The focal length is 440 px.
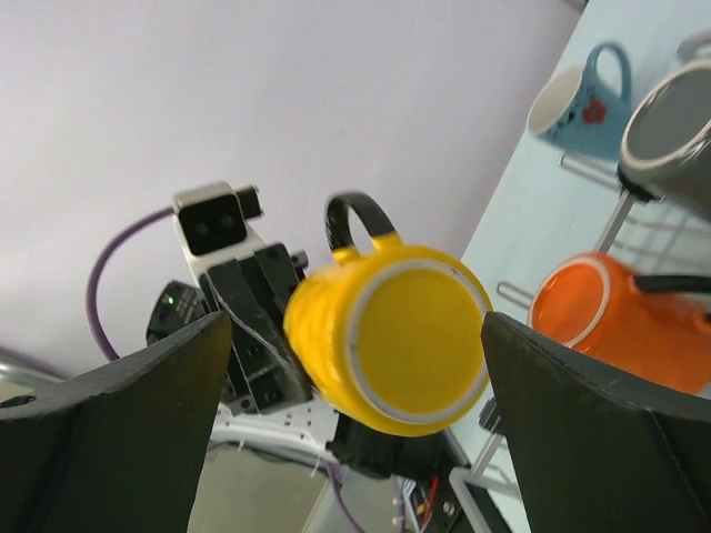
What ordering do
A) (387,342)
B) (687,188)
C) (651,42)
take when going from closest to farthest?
(387,342) → (687,188) → (651,42)

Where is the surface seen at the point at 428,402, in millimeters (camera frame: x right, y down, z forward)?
(28, 55, 180)

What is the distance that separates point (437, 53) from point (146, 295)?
2.234ft

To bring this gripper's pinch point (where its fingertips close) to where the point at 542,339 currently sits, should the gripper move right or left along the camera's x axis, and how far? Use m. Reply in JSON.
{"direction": "right", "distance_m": 0.048}

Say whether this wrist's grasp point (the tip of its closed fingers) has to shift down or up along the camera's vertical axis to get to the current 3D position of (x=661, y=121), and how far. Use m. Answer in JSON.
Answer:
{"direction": "up", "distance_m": 0.111}

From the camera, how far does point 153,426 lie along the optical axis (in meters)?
0.095

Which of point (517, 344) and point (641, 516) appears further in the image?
point (517, 344)

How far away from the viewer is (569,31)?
791mm

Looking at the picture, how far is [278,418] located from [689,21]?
66.4 cm

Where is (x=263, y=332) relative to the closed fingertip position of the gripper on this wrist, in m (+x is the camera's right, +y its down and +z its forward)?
(-0.053, 0.019, 0.094)

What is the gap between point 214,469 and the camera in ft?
2.879

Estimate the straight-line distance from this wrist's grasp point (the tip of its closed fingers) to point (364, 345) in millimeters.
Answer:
27

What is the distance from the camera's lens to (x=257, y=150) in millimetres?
759

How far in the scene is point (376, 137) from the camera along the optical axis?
78.5 centimetres

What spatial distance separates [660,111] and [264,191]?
24.42 inches

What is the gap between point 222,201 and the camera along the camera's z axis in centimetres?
29.5

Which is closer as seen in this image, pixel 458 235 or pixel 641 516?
pixel 641 516

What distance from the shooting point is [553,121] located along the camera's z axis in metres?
0.456

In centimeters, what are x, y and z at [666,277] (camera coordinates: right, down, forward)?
(18.3, 0.5, 25.7)

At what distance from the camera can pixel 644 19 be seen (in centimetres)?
55.2

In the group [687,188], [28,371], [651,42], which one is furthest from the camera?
[28,371]

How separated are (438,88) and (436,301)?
0.697m

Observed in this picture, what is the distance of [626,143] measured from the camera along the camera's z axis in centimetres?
29.5

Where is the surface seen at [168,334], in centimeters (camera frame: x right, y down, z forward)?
(-15.0, 5.1, 33.7)

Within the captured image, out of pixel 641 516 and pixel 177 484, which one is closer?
pixel 641 516

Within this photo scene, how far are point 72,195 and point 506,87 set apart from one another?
790 mm

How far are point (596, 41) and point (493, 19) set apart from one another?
20.0 centimetres
